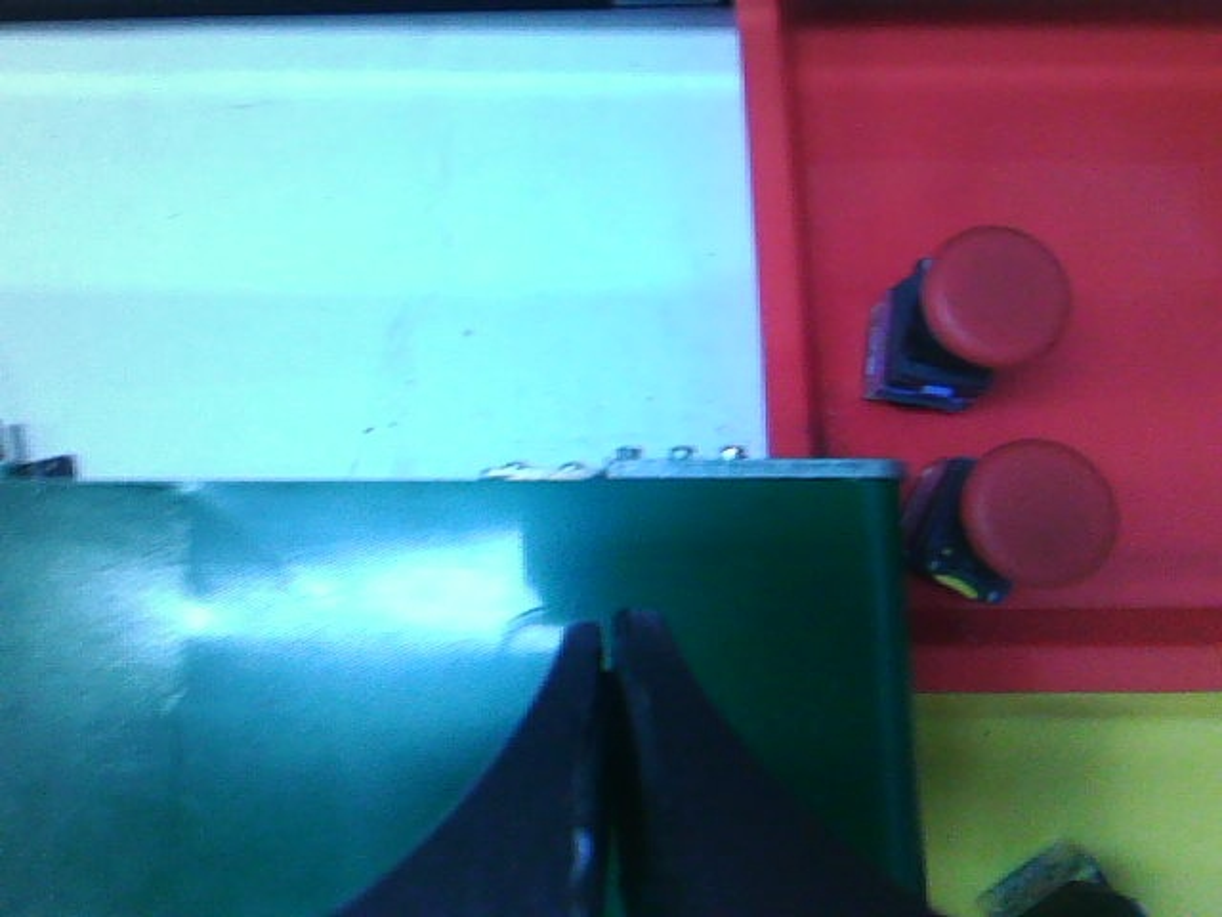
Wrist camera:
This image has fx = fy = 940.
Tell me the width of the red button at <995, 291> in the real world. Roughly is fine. Somewhere near 37 mm.
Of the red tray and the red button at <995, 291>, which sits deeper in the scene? The red tray is more distant.
